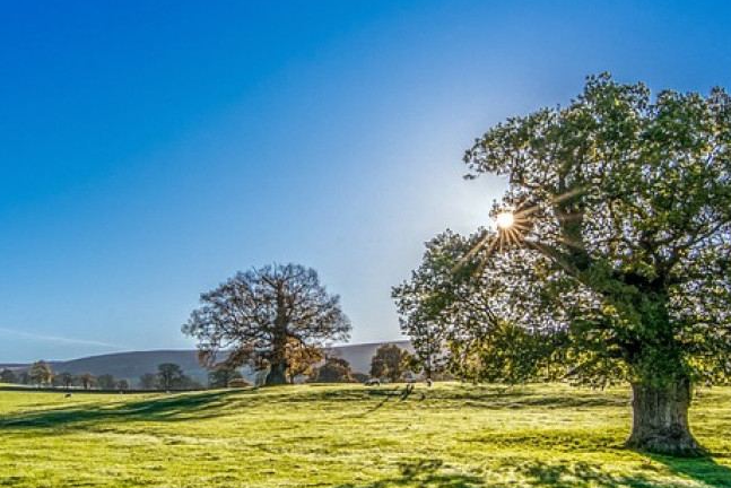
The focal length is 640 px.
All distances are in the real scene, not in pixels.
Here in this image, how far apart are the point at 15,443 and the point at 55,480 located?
33.1 ft

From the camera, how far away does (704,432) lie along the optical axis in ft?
102

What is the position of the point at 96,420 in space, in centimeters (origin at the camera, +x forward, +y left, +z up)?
(3637, 1528, -1000)

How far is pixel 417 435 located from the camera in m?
29.1

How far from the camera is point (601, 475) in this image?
64.2 ft

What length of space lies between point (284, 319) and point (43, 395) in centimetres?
2662

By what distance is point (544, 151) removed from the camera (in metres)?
26.3

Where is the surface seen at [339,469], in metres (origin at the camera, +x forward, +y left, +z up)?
(19.53, 0.79, -6.76)

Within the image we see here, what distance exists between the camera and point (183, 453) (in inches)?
879

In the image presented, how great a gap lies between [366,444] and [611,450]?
954cm

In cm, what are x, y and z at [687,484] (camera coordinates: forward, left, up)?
(1832, -898, -667)

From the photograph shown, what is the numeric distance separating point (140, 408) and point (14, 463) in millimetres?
26865

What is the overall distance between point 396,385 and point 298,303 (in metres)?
16.9

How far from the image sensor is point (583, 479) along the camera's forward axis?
18.8 m

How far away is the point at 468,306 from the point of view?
2777 cm

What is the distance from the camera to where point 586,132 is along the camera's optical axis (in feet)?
83.1

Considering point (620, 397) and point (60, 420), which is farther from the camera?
point (620, 397)

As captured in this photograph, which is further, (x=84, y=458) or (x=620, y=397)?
(x=620, y=397)

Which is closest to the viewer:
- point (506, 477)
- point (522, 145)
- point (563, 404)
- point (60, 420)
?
point (506, 477)

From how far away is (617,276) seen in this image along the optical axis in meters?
25.4

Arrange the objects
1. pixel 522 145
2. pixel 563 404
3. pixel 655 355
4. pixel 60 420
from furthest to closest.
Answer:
pixel 563 404, pixel 60 420, pixel 522 145, pixel 655 355

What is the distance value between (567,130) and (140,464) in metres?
19.7

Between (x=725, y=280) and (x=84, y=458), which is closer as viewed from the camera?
(x=84, y=458)
